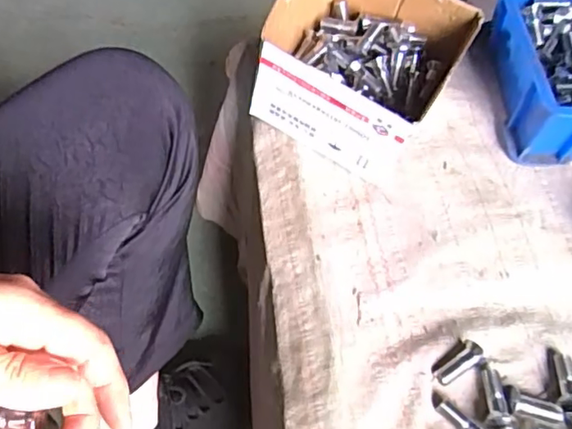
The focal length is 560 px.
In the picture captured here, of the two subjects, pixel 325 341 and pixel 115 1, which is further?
pixel 115 1

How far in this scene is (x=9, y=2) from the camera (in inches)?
37.50

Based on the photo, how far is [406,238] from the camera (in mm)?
451

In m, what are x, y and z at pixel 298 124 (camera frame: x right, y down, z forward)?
(0.009, -0.074, 0.463)

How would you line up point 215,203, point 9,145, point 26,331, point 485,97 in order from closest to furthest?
point 26,331, point 9,145, point 485,97, point 215,203

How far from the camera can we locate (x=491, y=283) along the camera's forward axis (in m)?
0.445

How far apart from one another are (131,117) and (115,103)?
0.046ft

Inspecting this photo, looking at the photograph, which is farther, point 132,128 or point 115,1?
point 115,1

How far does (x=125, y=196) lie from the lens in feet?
1.240

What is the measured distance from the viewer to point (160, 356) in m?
0.515

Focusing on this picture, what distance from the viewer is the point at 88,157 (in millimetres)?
364

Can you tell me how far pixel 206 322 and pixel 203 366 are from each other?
89 millimetres

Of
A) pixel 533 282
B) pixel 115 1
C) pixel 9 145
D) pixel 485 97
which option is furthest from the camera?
pixel 115 1

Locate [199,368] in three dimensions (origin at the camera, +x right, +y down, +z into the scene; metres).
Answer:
(-0.097, 0.169, 0.619)

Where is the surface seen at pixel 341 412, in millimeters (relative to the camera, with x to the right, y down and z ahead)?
(34, 126, 371)

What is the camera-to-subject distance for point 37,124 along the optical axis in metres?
0.363

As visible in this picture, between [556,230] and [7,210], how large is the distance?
414 millimetres

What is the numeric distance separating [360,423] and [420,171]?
8.49 inches

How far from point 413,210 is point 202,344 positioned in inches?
13.15

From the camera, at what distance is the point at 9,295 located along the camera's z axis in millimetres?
220

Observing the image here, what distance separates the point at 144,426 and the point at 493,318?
32.2 cm

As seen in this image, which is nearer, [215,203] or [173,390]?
[173,390]

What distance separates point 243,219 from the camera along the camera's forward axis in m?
0.656
